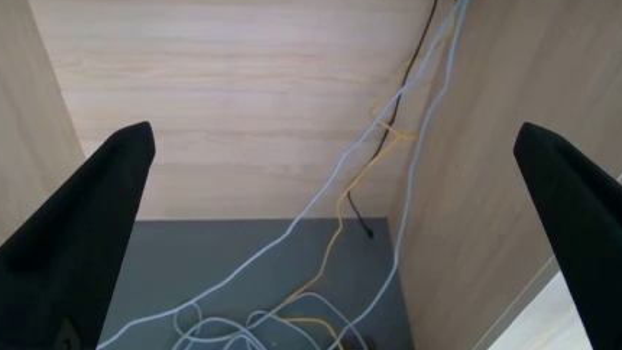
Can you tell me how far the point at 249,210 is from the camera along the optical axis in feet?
4.055

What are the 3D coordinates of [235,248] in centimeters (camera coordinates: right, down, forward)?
(-18.5, 18.1, 120.8)

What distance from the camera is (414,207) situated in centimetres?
107.5

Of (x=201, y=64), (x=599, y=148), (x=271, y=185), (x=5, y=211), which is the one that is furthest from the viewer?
(x=271, y=185)

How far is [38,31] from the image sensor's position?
2.704 feet

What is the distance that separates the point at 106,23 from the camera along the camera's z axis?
0.826m

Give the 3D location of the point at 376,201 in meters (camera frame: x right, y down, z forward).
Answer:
(0.167, 0.069, 1.233)

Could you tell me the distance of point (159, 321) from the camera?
1089 mm

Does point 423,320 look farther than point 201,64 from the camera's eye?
Yes

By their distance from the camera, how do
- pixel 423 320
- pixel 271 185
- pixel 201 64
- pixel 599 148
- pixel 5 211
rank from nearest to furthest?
pixel 599 148 → pixel 5 211 → pixel 201 64 → pixel 423 320 → pixel 271 185

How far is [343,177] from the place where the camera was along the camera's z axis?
1.158 meters

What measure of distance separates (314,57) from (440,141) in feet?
0.940

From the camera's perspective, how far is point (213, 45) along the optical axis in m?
0.872

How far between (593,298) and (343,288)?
1094mm

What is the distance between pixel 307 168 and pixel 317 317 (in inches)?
13.30

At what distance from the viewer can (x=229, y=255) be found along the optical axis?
119.6cm

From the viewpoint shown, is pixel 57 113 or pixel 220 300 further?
pixel 220 300

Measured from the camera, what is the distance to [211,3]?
810 millimetres

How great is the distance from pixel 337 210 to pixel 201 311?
40.8 centimetres

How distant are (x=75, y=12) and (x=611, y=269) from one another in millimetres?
894

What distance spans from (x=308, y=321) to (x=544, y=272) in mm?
604

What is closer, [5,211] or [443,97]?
[5,211]

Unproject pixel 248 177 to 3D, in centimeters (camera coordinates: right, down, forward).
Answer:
(-14.5, 0.7, 114.0)
